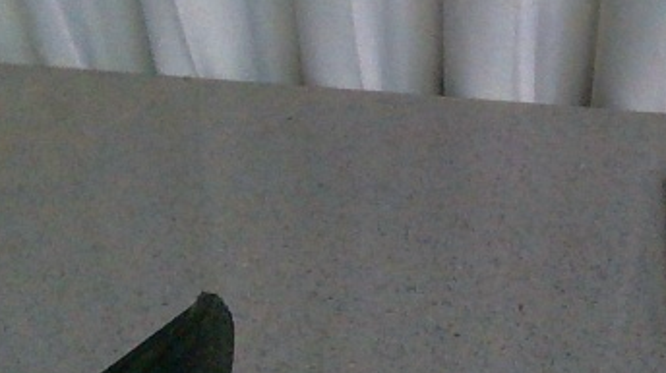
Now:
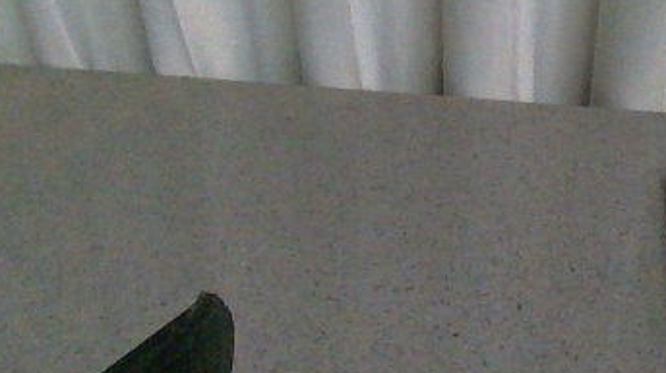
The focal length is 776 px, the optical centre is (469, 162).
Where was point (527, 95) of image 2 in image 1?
[528, 96]
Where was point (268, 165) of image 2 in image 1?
[269, 165]
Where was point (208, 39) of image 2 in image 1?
[209, 39]
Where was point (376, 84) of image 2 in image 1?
[377, 84]
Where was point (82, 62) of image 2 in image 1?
[83, 62]
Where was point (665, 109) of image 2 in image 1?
[665, 110]
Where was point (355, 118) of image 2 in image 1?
[356, 119]
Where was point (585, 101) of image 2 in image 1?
[586, 102]
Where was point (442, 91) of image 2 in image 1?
[443, 92]
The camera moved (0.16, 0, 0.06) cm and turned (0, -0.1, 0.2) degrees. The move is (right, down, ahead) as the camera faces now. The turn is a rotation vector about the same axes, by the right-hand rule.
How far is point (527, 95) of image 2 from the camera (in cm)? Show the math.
In image 1: (528, 96)
Lens distortion: small
Without the rotation = (528, 96) rotated by (0, 0.1, -0.2) degrees = (529, 96)
Parallax in x = 529 - 527 = 2 px, too small to triangulate
Depth by eye: about 67.9 cm
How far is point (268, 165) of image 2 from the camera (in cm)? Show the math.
In image 1: (269, 165)
Lens distortion: small
Without the rotation = (269, 165) rotated by (0, 0.1, -0.2) degrees = (270, 166)
Parallax in x = 270 - 268 = 2 px, too small to triangulate
Depth by eye: about 58.3 cm
